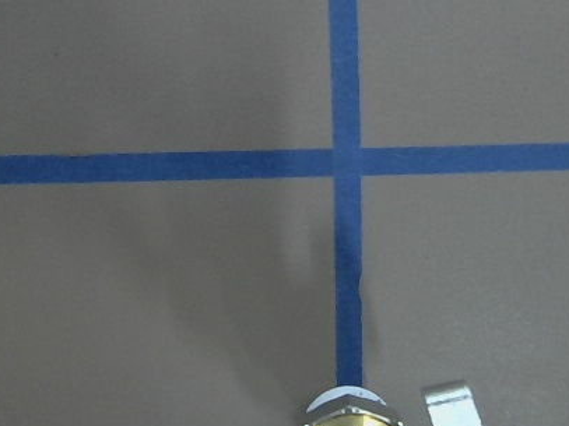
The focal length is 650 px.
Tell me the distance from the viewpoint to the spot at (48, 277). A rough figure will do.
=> roughly 23 centimeters
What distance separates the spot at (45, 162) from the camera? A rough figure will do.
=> roughly 22 centimeters
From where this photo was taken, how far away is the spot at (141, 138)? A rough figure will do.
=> roughly 22 centimeters
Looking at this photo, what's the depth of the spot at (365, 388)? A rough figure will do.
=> roughly 24 centimeters
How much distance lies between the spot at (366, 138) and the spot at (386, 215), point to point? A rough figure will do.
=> roughly 3 centimeters
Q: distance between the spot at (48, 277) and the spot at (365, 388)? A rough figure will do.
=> roughly 12 centimeters
